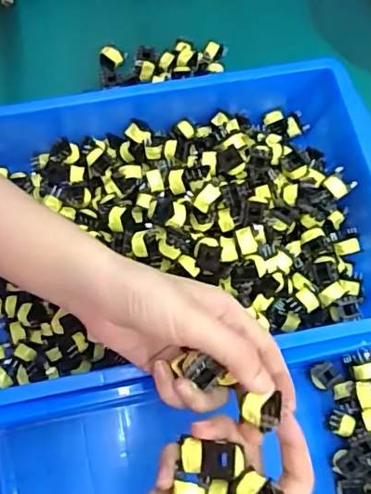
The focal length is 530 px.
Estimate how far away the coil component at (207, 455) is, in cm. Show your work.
Endpoints: (180, 454), (246, 464)
Actual size ≈ 3.8 cm
Size in the image = √((246 − 180)² + (464 − 454)²) = 67 px
Depth = focal length × actual size ÷ size in the image = 530 × 3.8 ÷ 67 = 30.1 cm
